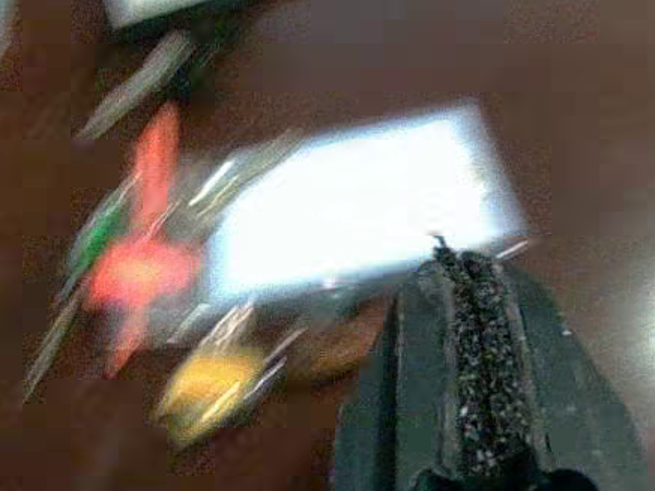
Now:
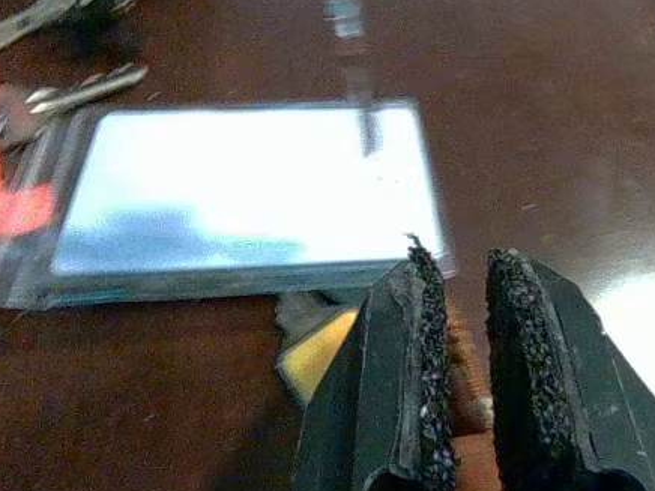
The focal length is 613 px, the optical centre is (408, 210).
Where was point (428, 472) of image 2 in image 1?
on the gripper
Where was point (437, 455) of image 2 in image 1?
on the gripper
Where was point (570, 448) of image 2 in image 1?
on the gripper
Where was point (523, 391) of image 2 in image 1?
on the gripper
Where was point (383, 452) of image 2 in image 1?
on the gripper
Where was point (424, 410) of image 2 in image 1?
on the gripper
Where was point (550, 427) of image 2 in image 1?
on the gripper
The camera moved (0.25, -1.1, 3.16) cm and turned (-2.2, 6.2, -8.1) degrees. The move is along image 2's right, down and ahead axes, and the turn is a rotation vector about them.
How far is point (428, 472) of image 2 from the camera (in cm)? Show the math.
Match in image 1: it moves with the camera, so can't triangulate
Estimated depth ~ 6.8 cm
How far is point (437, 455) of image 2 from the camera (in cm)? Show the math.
Match in image 1: it moves with the camera, so can't triangulate
Estimated depth ~ 7.1 cm
